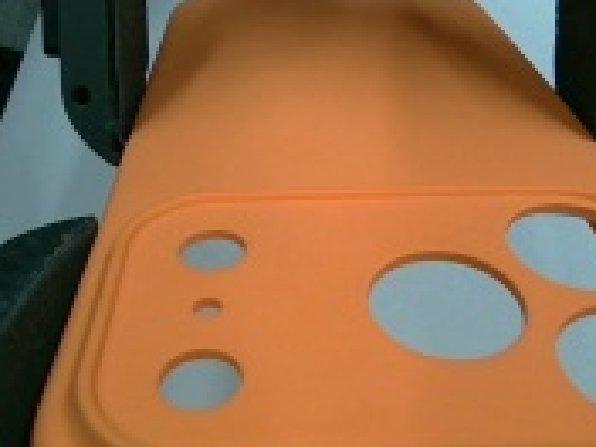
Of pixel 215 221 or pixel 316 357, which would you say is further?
pixel 215 221

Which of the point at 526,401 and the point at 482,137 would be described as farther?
the point at 482,137

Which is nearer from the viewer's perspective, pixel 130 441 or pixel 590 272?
pixel 130 441

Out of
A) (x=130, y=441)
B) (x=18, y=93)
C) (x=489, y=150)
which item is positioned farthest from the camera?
(x=18, y=93)

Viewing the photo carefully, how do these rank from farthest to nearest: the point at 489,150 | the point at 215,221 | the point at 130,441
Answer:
the point at 489,150, the point at 215,221, the point at 130,441

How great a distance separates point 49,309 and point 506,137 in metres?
0.077

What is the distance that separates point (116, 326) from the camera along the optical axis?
7.3 centimetres

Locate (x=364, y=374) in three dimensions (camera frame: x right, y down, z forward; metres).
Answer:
(0.006, 0.014, 0.067)

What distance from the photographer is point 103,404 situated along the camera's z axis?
6.4cm

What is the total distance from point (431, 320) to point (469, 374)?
0.532 ft

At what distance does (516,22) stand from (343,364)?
29.6 cm

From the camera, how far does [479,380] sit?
2.57 inches

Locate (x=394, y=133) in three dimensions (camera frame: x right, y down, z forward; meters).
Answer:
(0.016, -0.014, 0.118)

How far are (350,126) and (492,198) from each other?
1.07 inches

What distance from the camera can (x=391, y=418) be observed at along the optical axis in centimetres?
6.3

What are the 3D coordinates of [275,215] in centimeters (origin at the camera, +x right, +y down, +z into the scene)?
(-0.3, -0.1, 9.4)

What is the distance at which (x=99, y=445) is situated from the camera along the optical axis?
0.061 metres

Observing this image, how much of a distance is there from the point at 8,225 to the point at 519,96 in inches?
5.95

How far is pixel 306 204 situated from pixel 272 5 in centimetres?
8.4

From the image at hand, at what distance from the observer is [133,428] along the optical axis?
0.062 meters

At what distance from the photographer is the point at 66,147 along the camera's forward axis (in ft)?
0.777

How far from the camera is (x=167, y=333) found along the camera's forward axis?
0.238 ft

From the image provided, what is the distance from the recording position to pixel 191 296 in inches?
3.06
